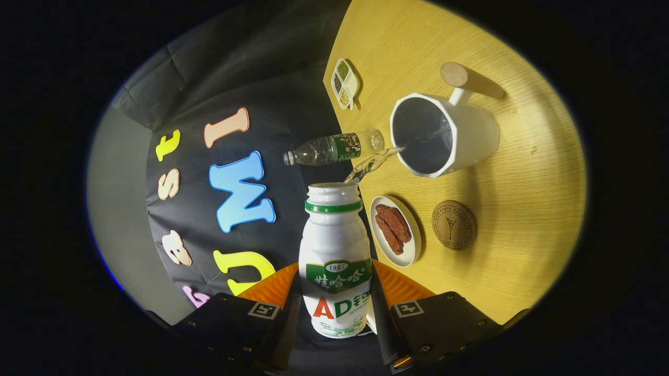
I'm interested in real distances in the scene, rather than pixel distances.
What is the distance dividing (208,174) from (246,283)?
607mm

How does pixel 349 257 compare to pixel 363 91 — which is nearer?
pixel 349 257

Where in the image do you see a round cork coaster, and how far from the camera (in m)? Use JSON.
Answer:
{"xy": [453, 224], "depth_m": 0.194}

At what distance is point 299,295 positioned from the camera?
0.335 ft

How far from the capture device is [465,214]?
17.1cm

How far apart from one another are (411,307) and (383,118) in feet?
1.148

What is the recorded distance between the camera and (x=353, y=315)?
10.9cm

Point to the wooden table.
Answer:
[523,209]

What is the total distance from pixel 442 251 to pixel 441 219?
0.223ft

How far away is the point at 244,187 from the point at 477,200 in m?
0.748

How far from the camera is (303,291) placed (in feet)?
0.365

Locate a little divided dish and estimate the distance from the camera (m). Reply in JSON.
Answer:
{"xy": [345, 83], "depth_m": 0.367}

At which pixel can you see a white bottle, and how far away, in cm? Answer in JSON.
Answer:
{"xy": [335, 245], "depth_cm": 10.2}

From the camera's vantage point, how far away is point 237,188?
64.2cm

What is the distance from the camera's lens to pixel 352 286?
0.103 m

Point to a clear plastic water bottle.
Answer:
[335,148]

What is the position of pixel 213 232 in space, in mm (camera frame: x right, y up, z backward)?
(-575, -199, -611)

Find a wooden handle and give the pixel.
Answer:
(470, 79)

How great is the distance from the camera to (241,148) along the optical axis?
65.3 cm

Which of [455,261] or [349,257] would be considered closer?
[349,257]

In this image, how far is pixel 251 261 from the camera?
61.6cm

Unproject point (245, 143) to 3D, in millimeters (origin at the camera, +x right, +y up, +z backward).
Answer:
(-422, 264, -656)
